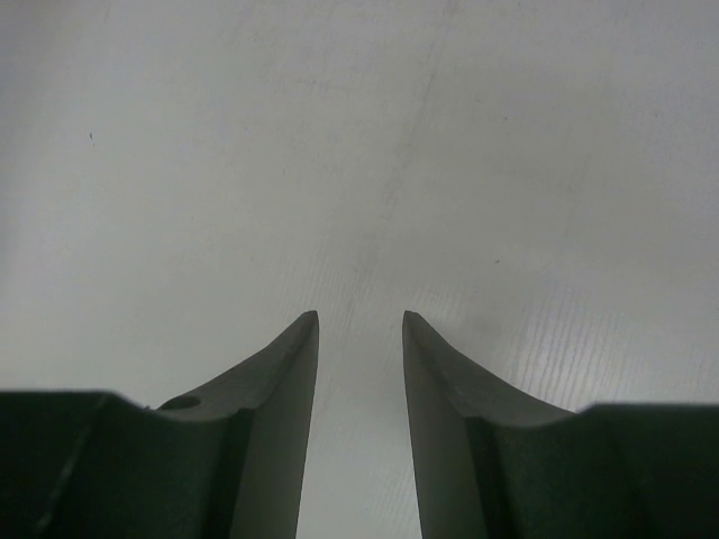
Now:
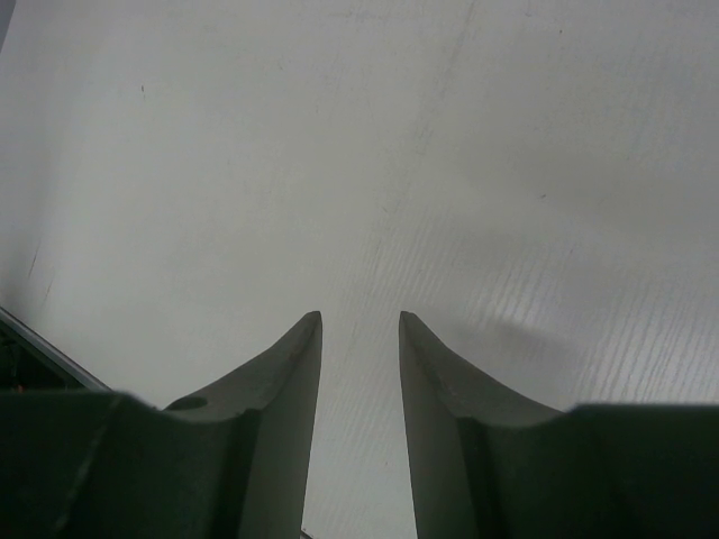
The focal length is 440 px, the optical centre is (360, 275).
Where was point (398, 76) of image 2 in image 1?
[363, 147]
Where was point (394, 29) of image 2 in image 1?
[358, 102]
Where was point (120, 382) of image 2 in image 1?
hidden
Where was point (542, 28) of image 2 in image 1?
[490, 115]
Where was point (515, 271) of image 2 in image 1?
[476, 329]
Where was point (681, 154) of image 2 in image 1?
[605, 232]
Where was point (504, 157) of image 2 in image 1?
[463, 228]
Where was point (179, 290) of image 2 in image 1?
[141, 347]
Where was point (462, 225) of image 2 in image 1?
[428, 287]
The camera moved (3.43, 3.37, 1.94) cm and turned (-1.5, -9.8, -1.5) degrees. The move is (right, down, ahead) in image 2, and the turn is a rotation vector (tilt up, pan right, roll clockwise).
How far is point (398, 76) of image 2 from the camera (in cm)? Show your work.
In image 1: (363, 147)
Lens distortion: small
Corrected for the turn = (363, 147) rotated by (1.5, 9.8, 1.5) degrees = (443, 133)
Parallax in y = 133 - 76 = 57 px
Pixels from centre = 133 - 275 = -142 px
Depth = (focal length · move down - pixels from centre · move ahead) / parallax = (440 · 3.37 - (-142) · 1.94) / 57 = (1482.8 - (-275.48)) / 57 = 1758.28 / 57 = 30.8 cm
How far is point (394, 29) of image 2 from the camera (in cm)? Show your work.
In image 1: (358, 102)
Lens distortion: small
Corrected for the turn = (358, 102) rotated by (1.5, 9.8, 1.5) degrees = (439, 87)
Parallax in y = 87 - 29 = 58 px
Pixels from centre = 87 - 275 = -188 px
Depth = (focal length · move down - pixels from centre · move ahead) / parallax = (440 · 3.37 - (-188) · 1.94) / 58 = (1482.8 - (-364.72)) / 58 = 1847.52 / 58 = 31.9 cm
